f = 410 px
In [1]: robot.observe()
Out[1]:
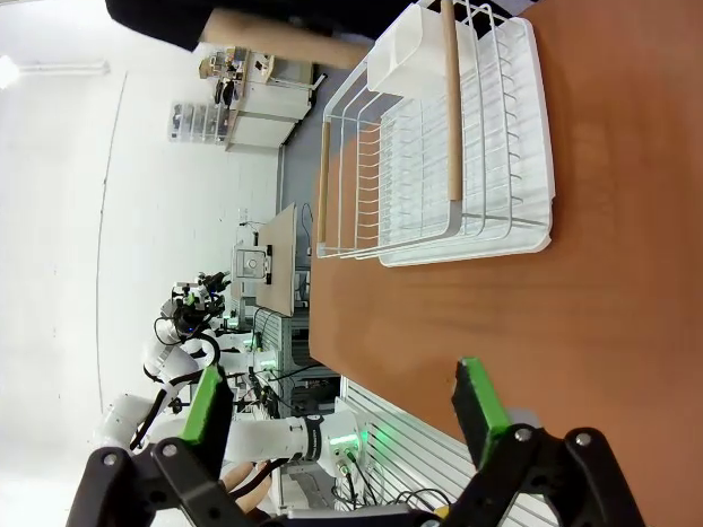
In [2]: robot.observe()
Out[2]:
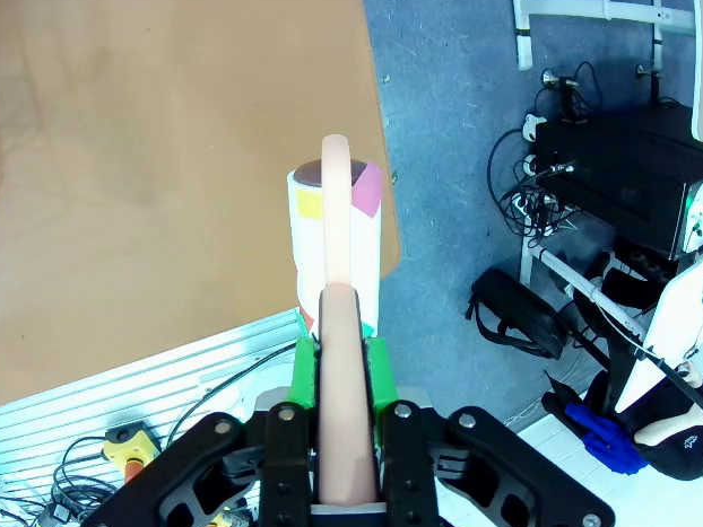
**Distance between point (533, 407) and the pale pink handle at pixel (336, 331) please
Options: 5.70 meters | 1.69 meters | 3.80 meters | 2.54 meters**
2.54 meters

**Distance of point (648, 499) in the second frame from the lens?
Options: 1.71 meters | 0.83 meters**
1.71 meters

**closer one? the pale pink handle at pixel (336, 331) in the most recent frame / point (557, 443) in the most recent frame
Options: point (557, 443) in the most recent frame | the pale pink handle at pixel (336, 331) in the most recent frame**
the pale pink handle at pixel (336, 331) in the most recent frame

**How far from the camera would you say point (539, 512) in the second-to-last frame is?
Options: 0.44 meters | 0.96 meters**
0.44 meters

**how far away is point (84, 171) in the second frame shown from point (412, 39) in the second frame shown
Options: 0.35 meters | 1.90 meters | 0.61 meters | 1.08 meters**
1.08 meters

